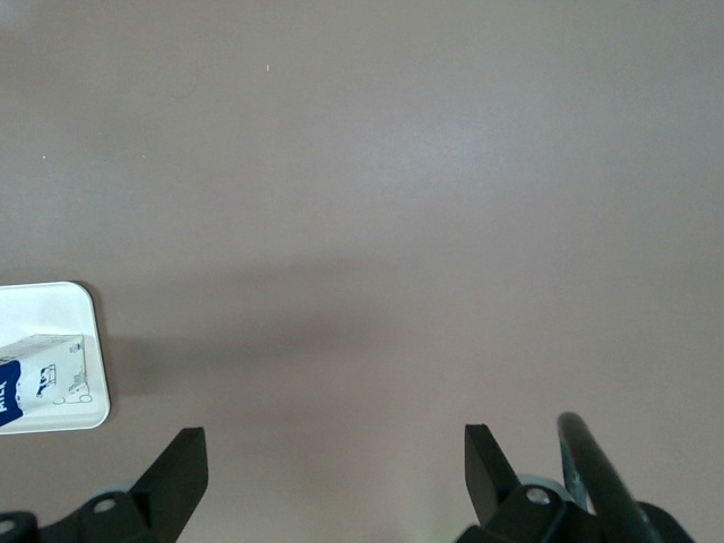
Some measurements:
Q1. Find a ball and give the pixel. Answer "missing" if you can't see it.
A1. missing

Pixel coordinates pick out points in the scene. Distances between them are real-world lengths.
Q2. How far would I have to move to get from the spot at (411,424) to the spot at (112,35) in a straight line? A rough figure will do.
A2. Approximately 67 cm.

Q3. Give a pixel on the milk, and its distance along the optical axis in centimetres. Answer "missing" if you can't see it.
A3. (40,379), 54 cm

